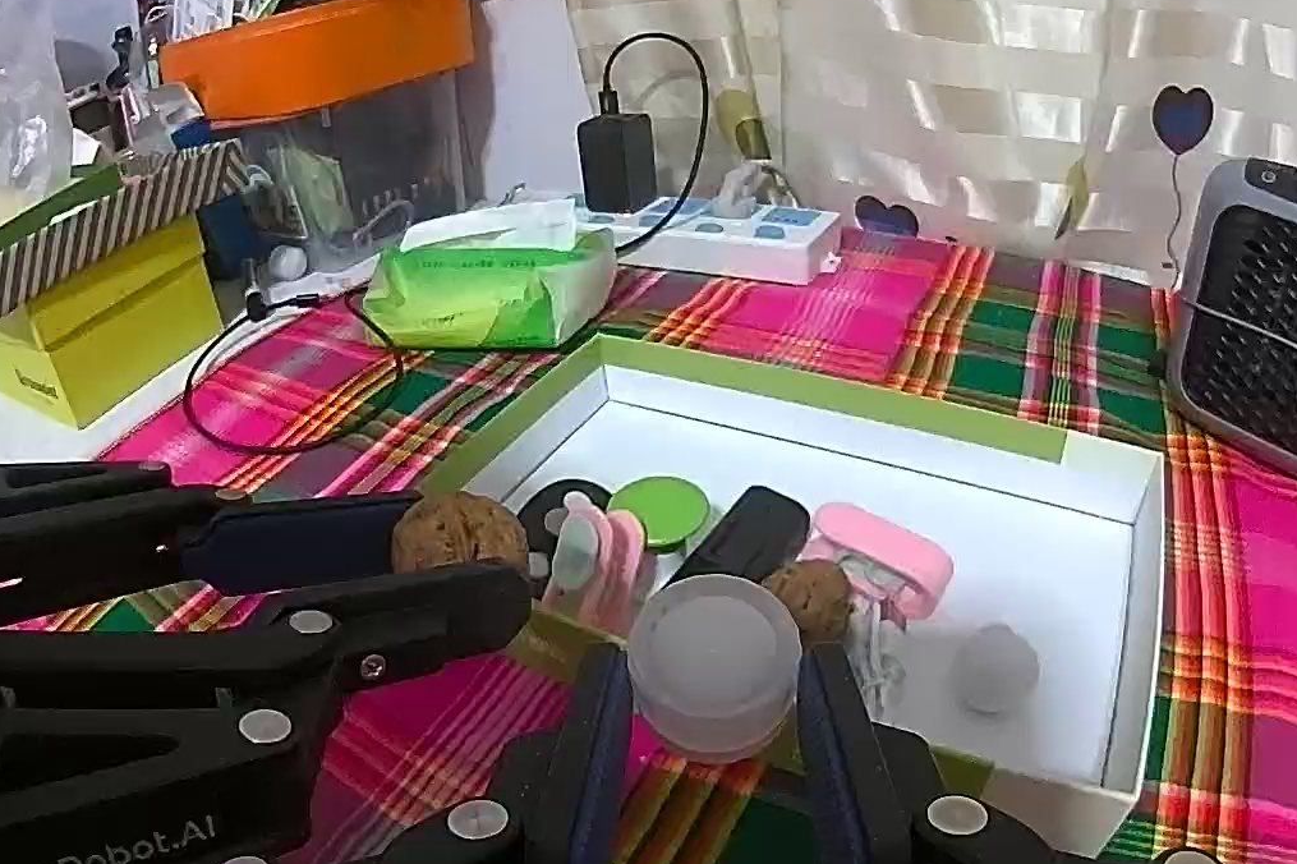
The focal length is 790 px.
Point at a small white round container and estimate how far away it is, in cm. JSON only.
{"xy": [713, 653], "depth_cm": 12.0}
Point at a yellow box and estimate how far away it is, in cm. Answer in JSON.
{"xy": [74, 348], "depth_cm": 38.2}
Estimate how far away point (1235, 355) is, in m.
0.292
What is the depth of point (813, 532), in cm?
27.3
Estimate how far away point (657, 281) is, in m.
0.487
